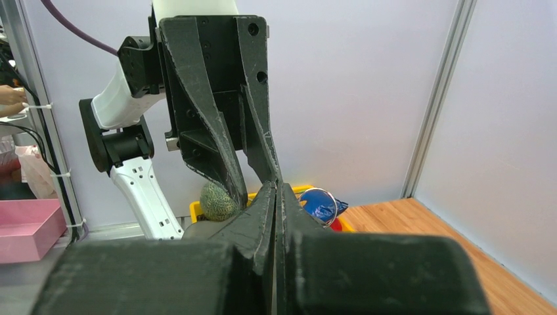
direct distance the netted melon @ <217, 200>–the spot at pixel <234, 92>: 49 cm
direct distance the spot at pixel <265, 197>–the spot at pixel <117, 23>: 60 cm
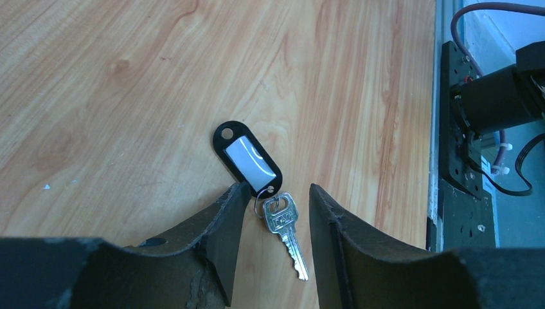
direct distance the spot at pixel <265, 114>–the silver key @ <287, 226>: 7 cm
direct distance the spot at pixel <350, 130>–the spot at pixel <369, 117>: 3 cm
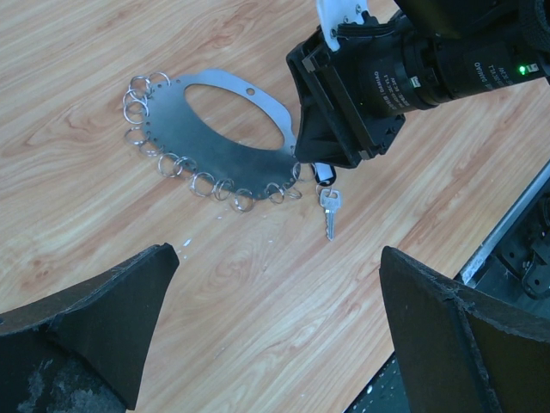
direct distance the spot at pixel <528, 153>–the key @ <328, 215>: 29 cm
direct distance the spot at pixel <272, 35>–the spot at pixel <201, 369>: 36 cm
